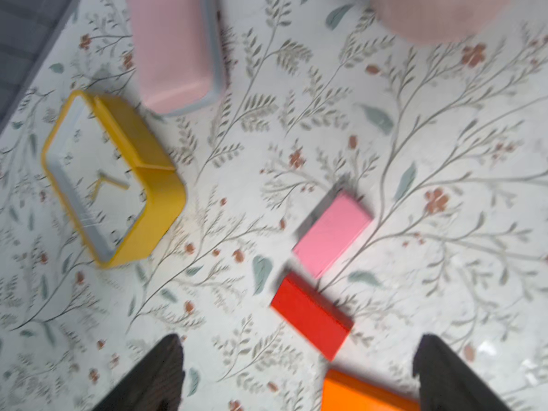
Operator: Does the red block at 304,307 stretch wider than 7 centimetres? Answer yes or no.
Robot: No.
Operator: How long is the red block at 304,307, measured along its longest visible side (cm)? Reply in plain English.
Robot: Around 6.0 centimetres long.
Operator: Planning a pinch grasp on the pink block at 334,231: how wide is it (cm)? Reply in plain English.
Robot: 2.8 centimetres
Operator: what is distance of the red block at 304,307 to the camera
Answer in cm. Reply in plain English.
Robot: The camera is 23.9 centimetres from the red block at 304,307.
